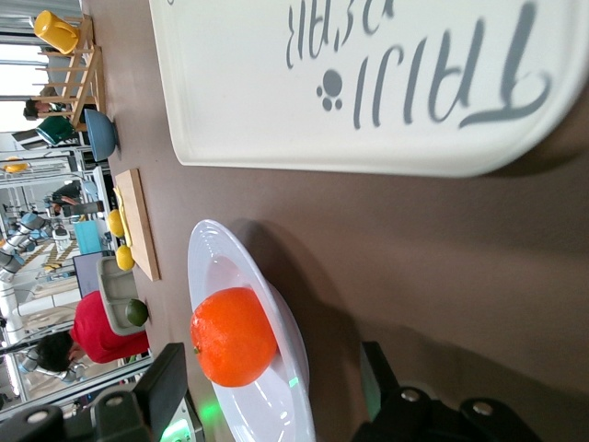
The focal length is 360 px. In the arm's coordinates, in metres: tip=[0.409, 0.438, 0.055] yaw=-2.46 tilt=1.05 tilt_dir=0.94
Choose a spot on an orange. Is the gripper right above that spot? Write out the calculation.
Orange: pixel (234, 341)
Spot straight below the gripper: (363, 315)
Offset right in the picture ~ -0.083 m
Offset up in the picture ~ -0.053 m
Picture right, in the arm's axes = (cos(yaw), sin(yaw)) = (cos(-2.46), sin(-2.46)) = (-0.777, -0.630)
Picture up, in the arm's axes = (-sin(yaw), cos(yaw)) = (0.630, -0.777)
Move = offset right * picture right + offset up * picture up = -0.083 * (-0.777, -0.630) + (-0.053) * (0.630, -0.777) = (0.031, 0.093) m
Goal = tip + move = (0.409, 0.438) + (0.031, 0.093) = (0.440, 0.531) m
Length of the move = sqrt(0.031**2 + 0.093**2) = 0.098 m
Lined up (within 0.02 m)? 0.098 >= 0.02, so no
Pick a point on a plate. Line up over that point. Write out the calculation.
Plate: pixel (269, 410)
Spot straight below the gripper: (363, 315)
Offset right in the picture ~ -0.088 m
Offset up in the picture ~ -0.139 m
Picture right, in the arm's axes = (cos(yaw), sin(yaw)) = (cos(-2.46), sin(-2.46)) = (-0.777, -0.630)
Picture up, in the arm's axes = (-sin(yaw), cos(yaw)) = (0.630, -0.777)
Move = offset right * picture right + offset up * picture up = -0.088 * (-0.777, -0.630) + (-0.139) * (0.630, -0.777) = (-0.019, 0.163) m
Goal = tip + move = (0.409, 0.438) + (-0.019, 0.163) = (0.390, 0.601) m
Length of the move = sqrt((-0.019)**2 + 0.163**2) = 0.164 m
Lined up to begin with (within 0.02 m)? 0.164 >= 0.02, so no
